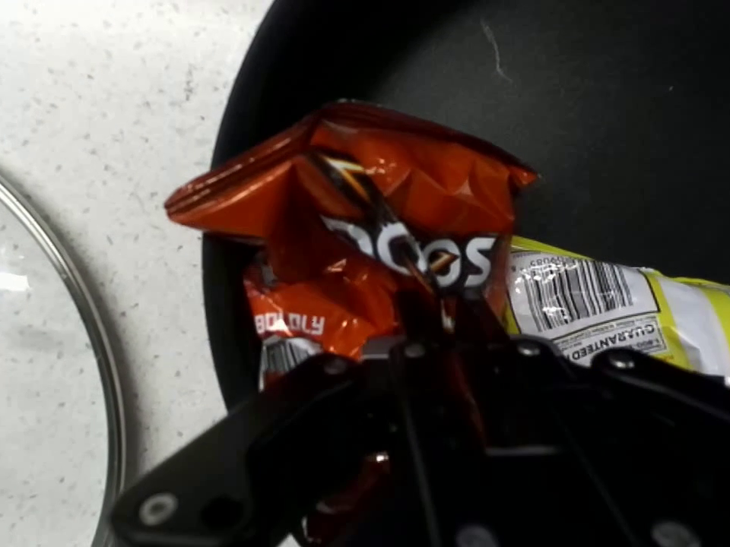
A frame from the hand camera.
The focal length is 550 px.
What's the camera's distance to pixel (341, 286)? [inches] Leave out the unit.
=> 6.4
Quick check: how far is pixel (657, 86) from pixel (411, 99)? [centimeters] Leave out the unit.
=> 9.1
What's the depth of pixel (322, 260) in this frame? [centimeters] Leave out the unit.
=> 16.0
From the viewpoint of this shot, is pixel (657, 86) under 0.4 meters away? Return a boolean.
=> True
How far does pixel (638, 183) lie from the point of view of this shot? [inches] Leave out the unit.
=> 8.4
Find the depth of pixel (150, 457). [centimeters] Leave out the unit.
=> 22.9
